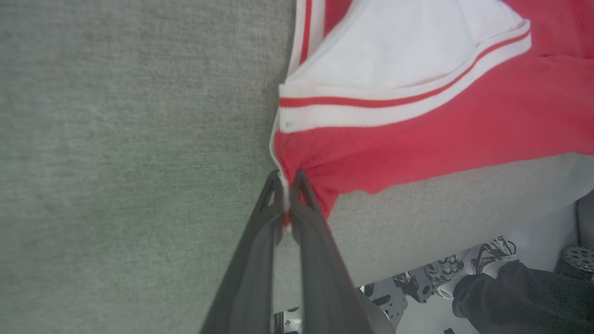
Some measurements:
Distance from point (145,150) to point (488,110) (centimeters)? ~19cm
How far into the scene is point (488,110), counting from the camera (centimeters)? ~14cm
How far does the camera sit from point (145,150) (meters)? ~0.09m
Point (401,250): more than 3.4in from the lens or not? yes
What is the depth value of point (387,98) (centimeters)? ~11cm
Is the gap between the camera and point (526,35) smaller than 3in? no
